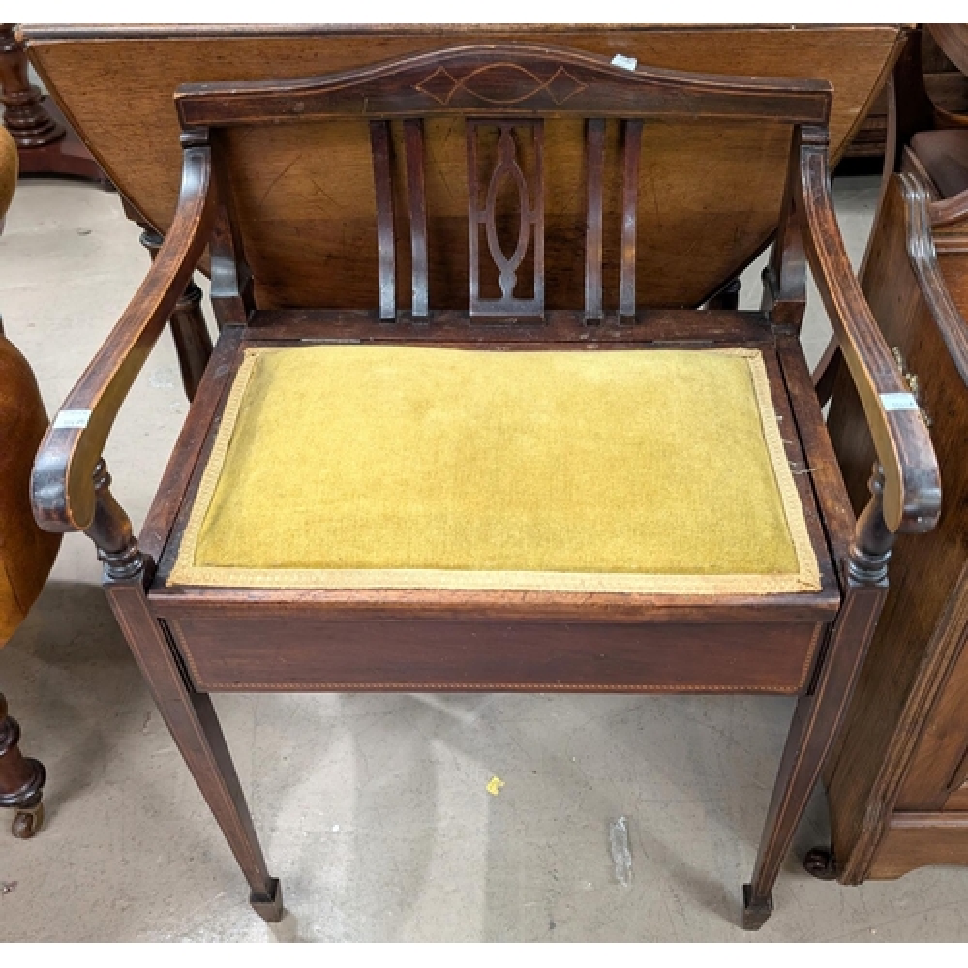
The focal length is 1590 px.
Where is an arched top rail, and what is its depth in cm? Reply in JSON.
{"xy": [508, 91], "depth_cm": 123.3}
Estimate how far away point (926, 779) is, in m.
1.316
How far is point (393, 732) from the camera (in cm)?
156.1
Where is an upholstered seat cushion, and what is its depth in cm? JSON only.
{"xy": [502, 473], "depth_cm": 116.4}
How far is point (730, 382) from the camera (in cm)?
124.1
